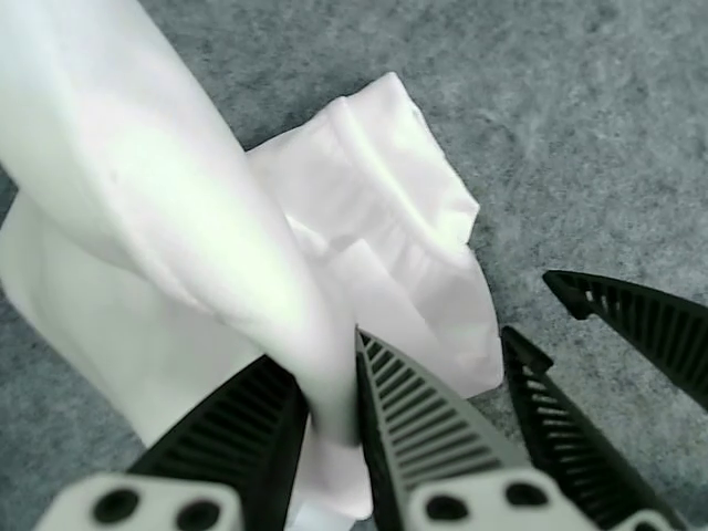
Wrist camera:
1. Measured from the camera, is the spot at pixel column 281, row 382 farther than the spot at pixel column 526, row 471? (yes/no)
yes
2. which is deeper the spot at pixel column 226, row 269 or the spot at pixel column 34, row 483
spot at pixel column 34, row 483
3. Given the spot at pixel column 490, row 438 and the spot at pixel column 270, row 260, return the one closer to the camera.
spot at pixel column 490, row 438
